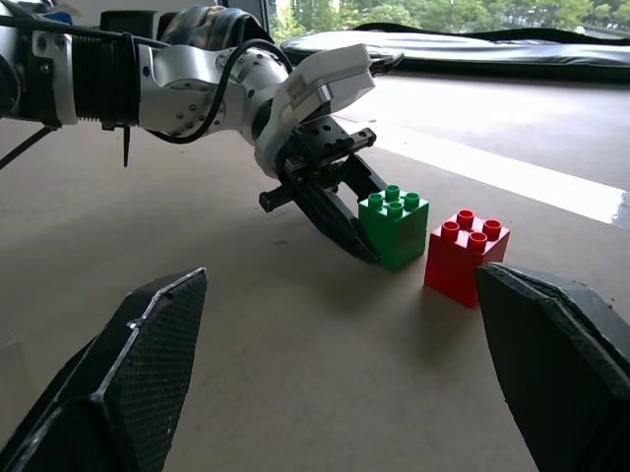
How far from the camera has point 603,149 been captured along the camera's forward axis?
36.2 cm

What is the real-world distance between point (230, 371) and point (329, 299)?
0.218 ft

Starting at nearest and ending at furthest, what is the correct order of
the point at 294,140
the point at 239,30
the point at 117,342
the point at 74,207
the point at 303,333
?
the point at 117,342, the point at 303,333, the point at 294,140, the point at 74,207, the point at 239,30

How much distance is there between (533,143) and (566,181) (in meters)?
0.086

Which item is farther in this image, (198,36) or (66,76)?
(198,36)

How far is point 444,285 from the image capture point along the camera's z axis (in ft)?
0.721

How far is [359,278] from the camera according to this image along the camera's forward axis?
23.2 cm

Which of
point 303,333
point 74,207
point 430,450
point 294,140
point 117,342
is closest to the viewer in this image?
point 117,342

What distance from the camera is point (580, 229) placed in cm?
26.1

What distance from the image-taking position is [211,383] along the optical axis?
18.3 centimetres

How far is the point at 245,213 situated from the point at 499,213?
0.624 feet

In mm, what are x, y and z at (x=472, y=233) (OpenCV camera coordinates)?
(85, -1, 203)

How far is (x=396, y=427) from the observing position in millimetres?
158

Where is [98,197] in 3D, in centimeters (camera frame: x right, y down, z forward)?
(-18.9, -3.5, 34.5)

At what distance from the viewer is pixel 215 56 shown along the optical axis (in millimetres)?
300

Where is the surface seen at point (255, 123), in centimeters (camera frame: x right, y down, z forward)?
(-4.2, -8.7, 29.8)

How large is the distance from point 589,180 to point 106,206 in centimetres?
40.7

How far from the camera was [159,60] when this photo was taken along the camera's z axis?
10.94 inches

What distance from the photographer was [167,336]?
75 millimetres

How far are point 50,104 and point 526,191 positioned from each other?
0.358 m

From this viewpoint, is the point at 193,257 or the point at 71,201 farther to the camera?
the point at 71,201
